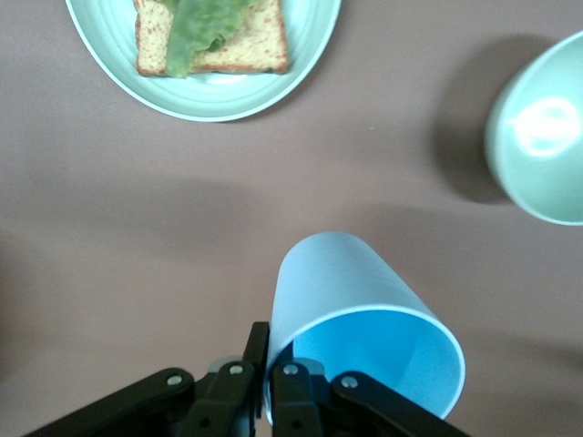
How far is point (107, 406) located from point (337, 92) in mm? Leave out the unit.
261
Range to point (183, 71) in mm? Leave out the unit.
252
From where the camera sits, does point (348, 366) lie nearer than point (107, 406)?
Nope.
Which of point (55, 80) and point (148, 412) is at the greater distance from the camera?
point (55, 80)
